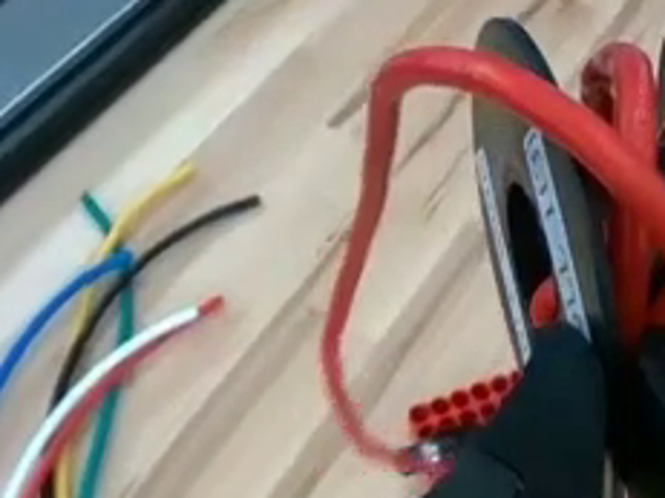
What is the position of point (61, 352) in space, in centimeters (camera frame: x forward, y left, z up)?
(39.8, 10.5, -4.1)

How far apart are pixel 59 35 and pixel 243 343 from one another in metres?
1.601

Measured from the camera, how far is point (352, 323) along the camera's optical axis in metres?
0.389

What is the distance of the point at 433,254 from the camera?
40.3 centimetres

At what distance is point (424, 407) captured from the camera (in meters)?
0.347

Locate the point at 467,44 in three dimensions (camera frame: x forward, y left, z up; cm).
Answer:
(47.4, -7.0, 10.6)

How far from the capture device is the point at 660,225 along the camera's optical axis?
0.098m

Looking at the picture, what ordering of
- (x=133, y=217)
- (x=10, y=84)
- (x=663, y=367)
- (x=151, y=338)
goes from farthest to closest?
(x=10, y=84)
(x=133, y=217)
(x=151, y=338)
(x=663, y=367)

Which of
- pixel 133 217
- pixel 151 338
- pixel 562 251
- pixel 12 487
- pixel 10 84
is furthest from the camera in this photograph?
pixel 10 84

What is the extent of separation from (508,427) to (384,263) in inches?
12.93

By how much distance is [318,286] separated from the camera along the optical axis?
403mm

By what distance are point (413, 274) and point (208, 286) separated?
0.282 ft

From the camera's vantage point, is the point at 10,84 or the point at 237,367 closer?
the point at 237,367

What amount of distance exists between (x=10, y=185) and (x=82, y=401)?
0.124 meters

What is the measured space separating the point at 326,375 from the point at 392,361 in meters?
0.028

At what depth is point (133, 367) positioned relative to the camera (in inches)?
15.44

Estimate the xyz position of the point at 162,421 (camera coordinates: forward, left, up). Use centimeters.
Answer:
(37.7, 6.3, -6.6)

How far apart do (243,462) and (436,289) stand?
4.06 inches

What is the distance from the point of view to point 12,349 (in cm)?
39.6

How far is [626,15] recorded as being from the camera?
471mm

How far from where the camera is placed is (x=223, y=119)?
0.463m

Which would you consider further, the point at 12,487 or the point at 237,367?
the point at 237,367
